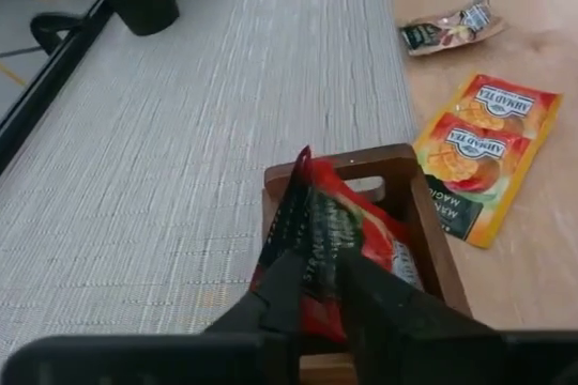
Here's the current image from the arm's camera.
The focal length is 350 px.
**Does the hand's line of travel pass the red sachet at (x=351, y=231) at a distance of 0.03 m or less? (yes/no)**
yes

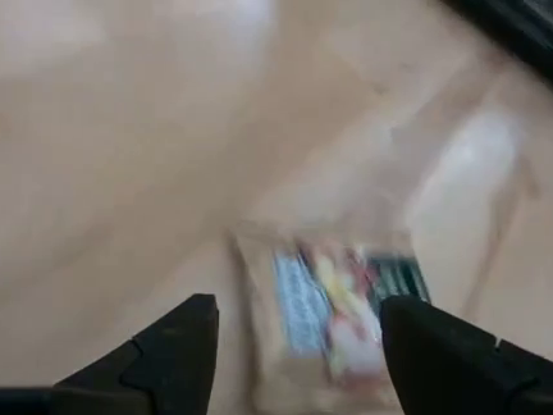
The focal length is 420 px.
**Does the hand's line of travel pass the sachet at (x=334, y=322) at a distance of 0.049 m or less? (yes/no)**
yes

